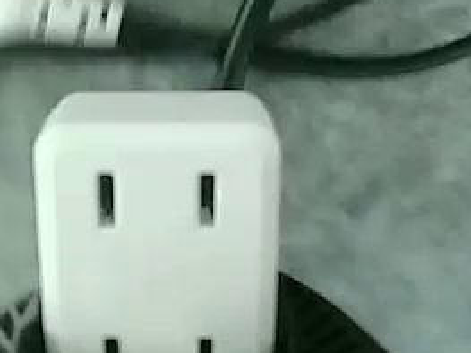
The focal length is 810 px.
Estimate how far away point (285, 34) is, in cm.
15.5
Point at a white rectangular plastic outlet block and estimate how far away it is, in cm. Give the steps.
Position in the image: (158, 183)
Endpoints: (41, 290), (274, 286)
Span in pixels = √((274 − 41)² + (290 − 286)²) = 233 px
Actual span ≈ 3.0 cm
Distance = focal length × actual span ÷ span in pixels = 810 × 3.0 ÷ 233 = 10.4 cm
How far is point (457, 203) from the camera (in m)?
0.162
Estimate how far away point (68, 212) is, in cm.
10.0
